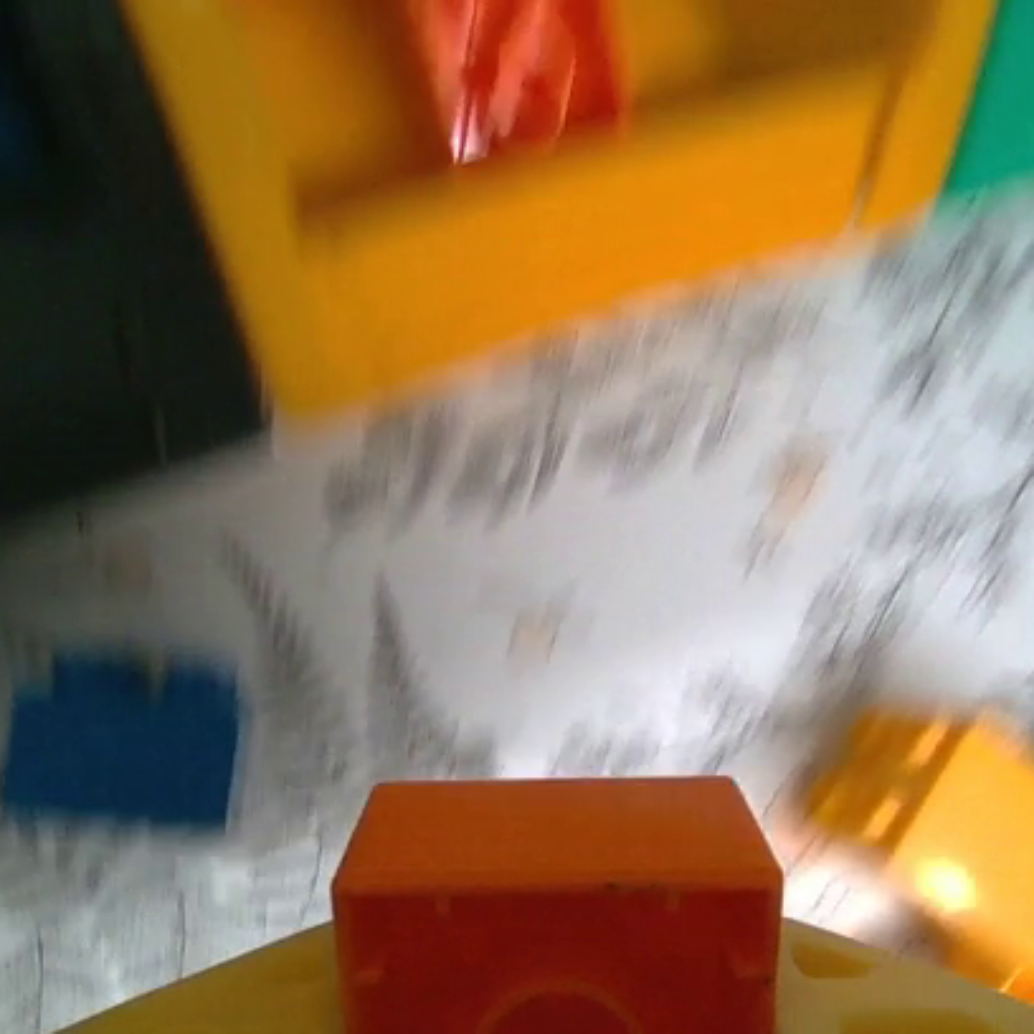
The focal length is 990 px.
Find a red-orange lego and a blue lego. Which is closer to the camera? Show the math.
Red-orange lego: at (561, 944), depth ≈ 6.5 cm
Blue lego: at (127, 741), depth ≈ 14.3 cm
Compare the depths: 6.5 < 14.3
Answer: red-orange lego
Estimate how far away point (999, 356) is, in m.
0.211
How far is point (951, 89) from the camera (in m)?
0.155
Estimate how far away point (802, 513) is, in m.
0.200
